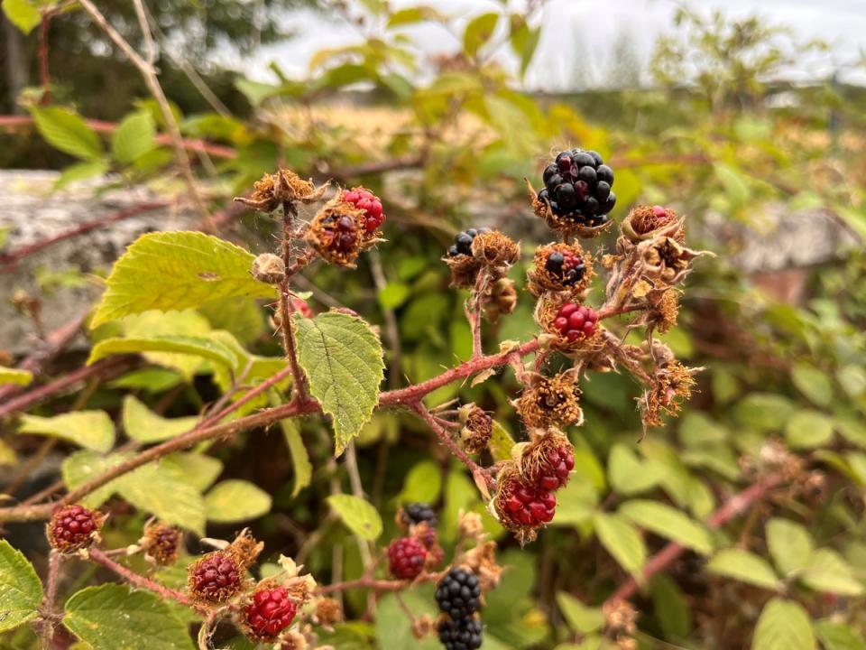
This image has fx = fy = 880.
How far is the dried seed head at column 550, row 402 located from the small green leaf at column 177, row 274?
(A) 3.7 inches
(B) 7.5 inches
A
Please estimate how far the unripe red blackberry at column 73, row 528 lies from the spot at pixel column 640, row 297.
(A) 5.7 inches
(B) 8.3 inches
A
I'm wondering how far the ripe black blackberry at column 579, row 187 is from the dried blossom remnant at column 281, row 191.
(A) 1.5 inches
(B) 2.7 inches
B
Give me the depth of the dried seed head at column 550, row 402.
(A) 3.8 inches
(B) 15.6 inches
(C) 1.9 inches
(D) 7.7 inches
D
